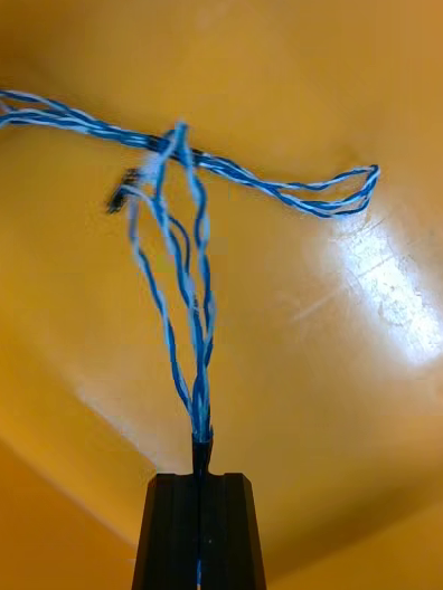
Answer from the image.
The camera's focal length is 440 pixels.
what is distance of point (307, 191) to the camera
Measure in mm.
It's roughly 163 millimeters from the lens.

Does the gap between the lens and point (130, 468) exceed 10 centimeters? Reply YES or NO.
YES

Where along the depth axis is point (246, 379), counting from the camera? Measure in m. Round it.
About 0.20 meters from the camera.

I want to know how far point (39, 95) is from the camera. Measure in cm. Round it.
It's 14 centimeters away.

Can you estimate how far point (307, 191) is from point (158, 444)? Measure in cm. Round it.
Looks like 13 centimeters.

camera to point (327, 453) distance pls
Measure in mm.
About 225 millimeters from the camera.

